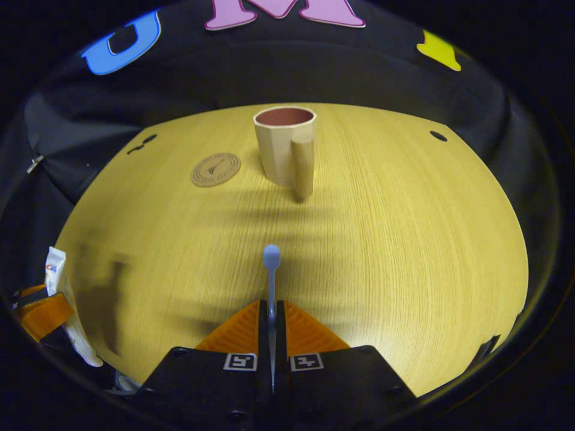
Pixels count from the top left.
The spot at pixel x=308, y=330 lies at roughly 9cm from the camera.
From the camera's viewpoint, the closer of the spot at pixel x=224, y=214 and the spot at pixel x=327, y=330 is the spot at pixel x=327, y=330.
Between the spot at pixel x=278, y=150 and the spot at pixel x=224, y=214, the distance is 11cm.
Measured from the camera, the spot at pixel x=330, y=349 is 7cm away.
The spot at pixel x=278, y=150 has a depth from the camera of 21cm.
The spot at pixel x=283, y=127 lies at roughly 18cm from the camera.
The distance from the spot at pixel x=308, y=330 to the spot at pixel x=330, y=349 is 2cm.
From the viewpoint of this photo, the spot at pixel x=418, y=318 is 14cm away.
